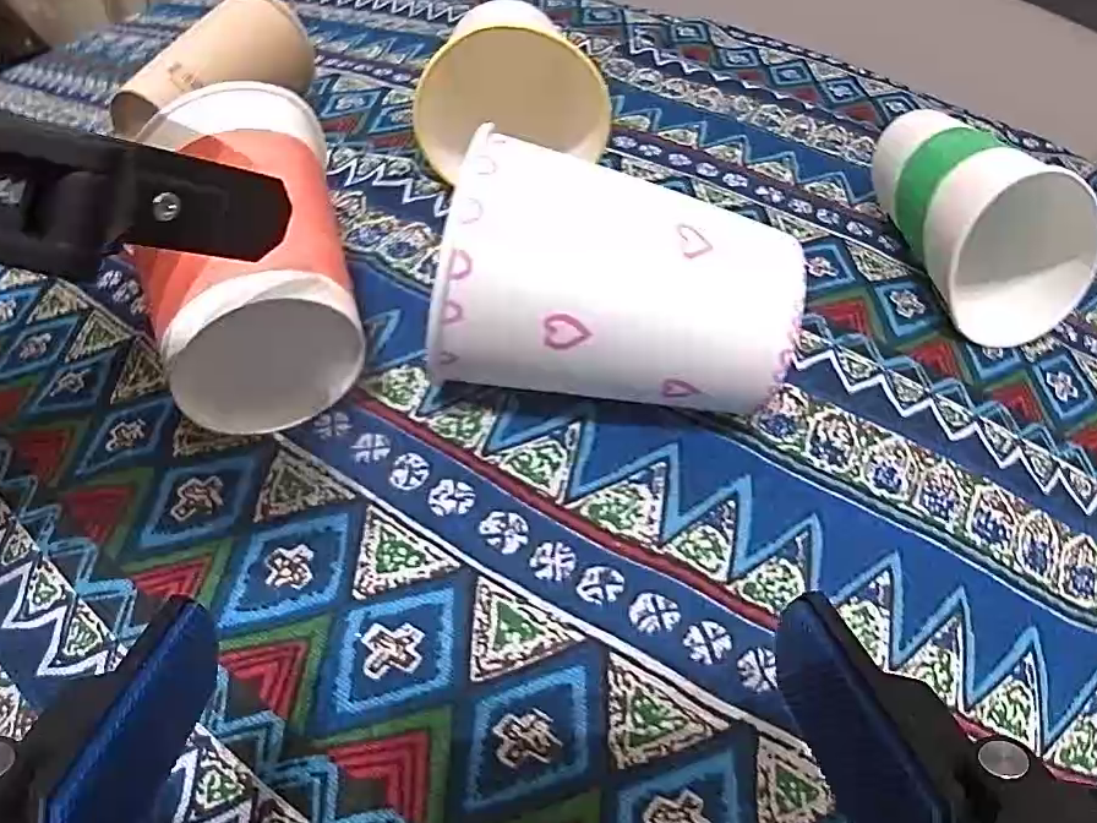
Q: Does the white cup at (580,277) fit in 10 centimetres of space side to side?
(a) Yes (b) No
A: a
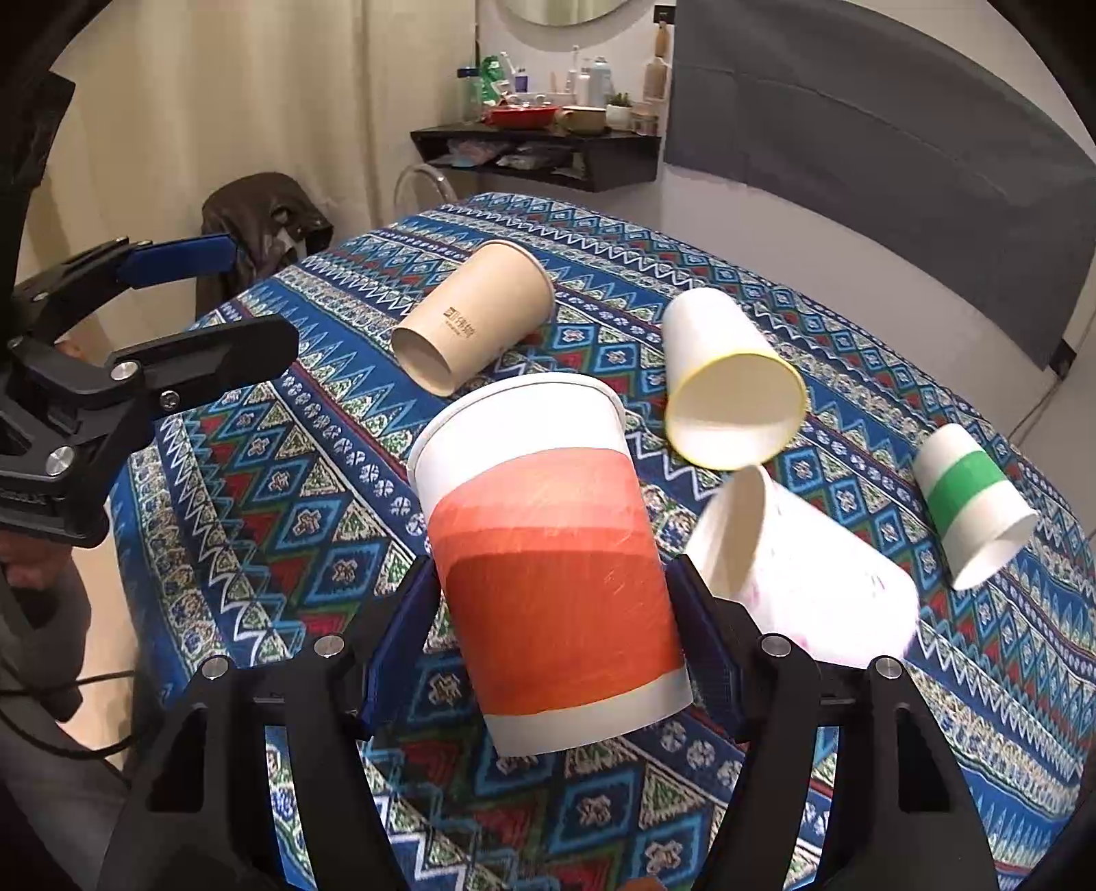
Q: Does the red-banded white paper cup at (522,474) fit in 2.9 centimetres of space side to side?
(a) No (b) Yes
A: a
